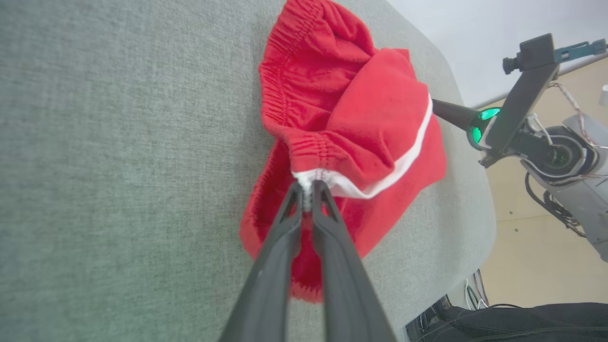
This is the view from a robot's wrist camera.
depth at pixel (x=62, y=265): 79 mm
closest between pixel (x=175, y=206) and pixel (x=511, y=210): Pixel (x=175, y=206)
lens-to-pixel (x=156, y=324) distance: 96 mm
distance camera to pixel (x=321, y=87): 150 mm
sensor-to-pixel (x=259, y=134) distance: 139 mm
